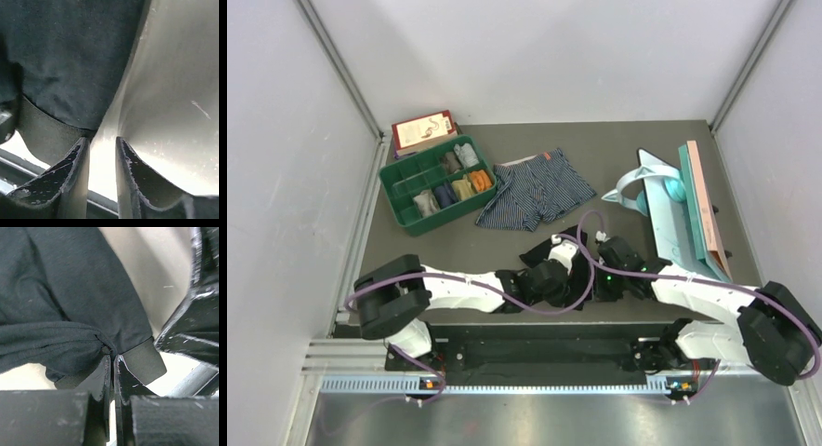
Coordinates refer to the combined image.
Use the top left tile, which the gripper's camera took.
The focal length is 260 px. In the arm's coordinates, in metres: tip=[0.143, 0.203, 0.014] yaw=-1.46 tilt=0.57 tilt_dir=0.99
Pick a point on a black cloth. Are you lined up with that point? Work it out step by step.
Black cloth: pixel (68, 30)
Going straight down, the gripper lands at: (107, 135)
Offset right in the picture ≈ -0.014 m
Offset up in the picture ≈ 0.062 m
Picture right, in the arm's axes = (cos(yaw), sin(yaw)) = (cos(-1.46), sin(-1.46)) = (0.111, -0.994)
Picture up, in the arm's axes = (-sin(yaw), cos(yaw)) = (0.994, 0.111)
Move = offset right · picture right + offset up · picture up = -0.014 · (0.111, -0.994) + 0.062 · (0.994, 0.111) = (0.060, 0.021) m
Target = tip + move = (0.143, 0.203) + (0.060, 0.021) = (0.203, 0.224) m
Distance to move = √(0.060² + 0.021²) = 0.064 m
Lined up (within 0.02 m)? 0.064 ≥ 0.02, so no
